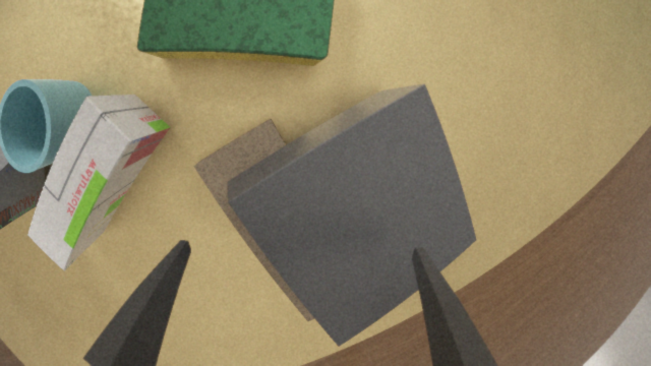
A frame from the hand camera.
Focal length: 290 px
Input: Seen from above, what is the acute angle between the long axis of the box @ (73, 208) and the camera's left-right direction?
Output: Approx. 46 degrees.
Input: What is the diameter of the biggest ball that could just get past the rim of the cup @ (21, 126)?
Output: Approx. 4.4 centimeters.
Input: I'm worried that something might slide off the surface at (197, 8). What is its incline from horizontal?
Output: Approx. 0 degrees.
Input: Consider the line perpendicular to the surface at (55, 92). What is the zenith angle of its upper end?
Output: Approx. 90 degrees.
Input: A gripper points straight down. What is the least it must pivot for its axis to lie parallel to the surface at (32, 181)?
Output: Approx. 0 degrees.
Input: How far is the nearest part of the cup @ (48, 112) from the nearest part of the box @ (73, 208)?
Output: Approx. 0.9 centimeters.
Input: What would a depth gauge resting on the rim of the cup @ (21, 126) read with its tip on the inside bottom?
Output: Approx. 4.7 centimeters.
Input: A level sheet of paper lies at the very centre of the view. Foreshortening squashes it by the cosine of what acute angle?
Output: Approx. 19 degrees.
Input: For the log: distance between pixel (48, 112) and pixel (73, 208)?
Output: Approx. 5.1 centimeters.
